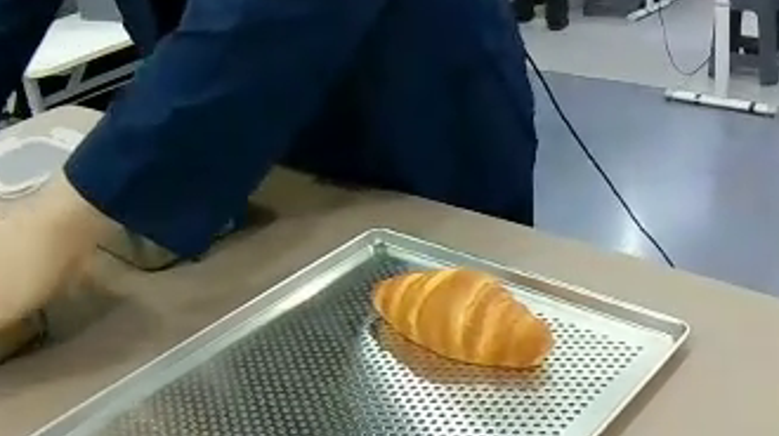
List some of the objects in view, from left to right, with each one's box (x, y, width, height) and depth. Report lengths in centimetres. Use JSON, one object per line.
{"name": "white table", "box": [24, 14, 113, 101], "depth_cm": 169.7}
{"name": "croissant", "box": [373, 269, 179, 101], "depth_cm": 57.0}

